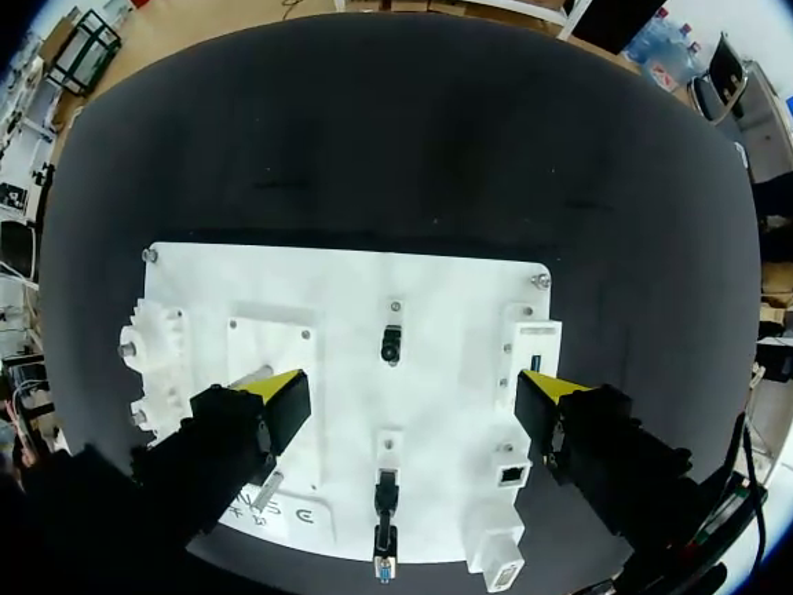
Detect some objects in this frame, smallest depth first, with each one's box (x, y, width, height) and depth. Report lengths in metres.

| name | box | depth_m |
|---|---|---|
| white plastic connector | [491, 443, 40, 46] | 0.145 |
| white plastic connector | [376, 428, 27, 53] | 0.156 |
| white board | [145, 242, 415, 321] | 0.161 |

